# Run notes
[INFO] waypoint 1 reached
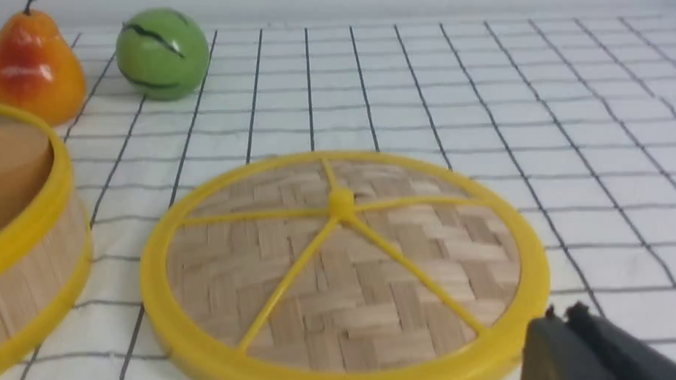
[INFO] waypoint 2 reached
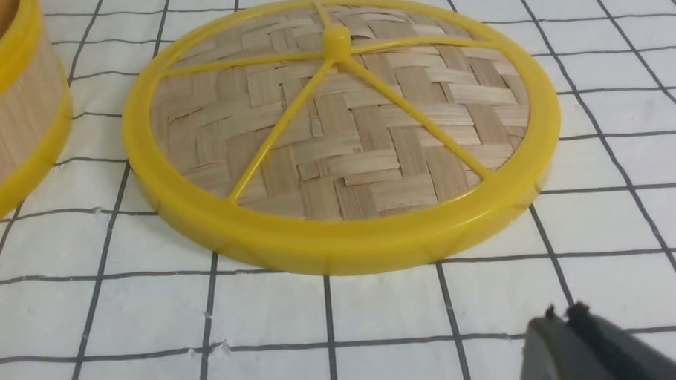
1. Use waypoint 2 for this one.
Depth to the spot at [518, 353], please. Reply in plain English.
Roughly 10.2 inches from the viewpoint.
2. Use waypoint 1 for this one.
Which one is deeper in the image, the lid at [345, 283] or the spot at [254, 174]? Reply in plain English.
The spot at [254, 174] lies farther out.
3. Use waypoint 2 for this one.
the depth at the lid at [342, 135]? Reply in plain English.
It's roughly 12.1 inches from the lens.
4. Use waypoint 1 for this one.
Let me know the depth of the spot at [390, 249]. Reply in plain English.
Somewhere near 13.7 inches.
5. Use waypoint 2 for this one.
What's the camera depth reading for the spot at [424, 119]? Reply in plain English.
The depth is 12.4 inches.
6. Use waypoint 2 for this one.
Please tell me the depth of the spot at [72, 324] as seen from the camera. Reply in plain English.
Approximately 10.6 inches.
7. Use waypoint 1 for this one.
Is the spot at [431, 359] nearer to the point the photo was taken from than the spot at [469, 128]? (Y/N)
Y
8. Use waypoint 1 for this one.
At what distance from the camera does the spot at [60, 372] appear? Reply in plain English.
It's about 12.7 inches away.
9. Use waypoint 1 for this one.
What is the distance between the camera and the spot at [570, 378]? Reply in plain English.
3.6 inches.
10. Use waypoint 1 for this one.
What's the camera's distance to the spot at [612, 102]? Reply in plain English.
Estimated at 22.5 inches.
